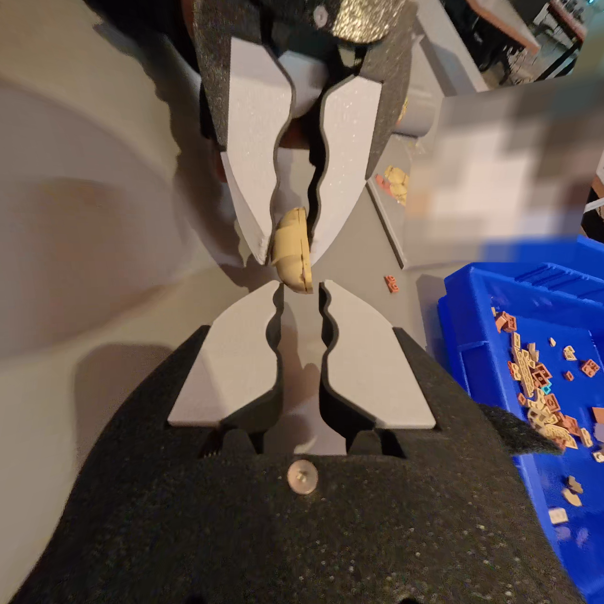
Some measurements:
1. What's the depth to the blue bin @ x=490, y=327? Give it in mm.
187 mm.
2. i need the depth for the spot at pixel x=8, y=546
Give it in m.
0.103 m.
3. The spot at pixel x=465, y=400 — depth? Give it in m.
0.069 m.
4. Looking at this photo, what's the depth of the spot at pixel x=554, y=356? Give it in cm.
28.8 cm.
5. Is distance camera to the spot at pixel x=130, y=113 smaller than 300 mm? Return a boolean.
True
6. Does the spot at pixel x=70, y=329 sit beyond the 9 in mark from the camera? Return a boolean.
False
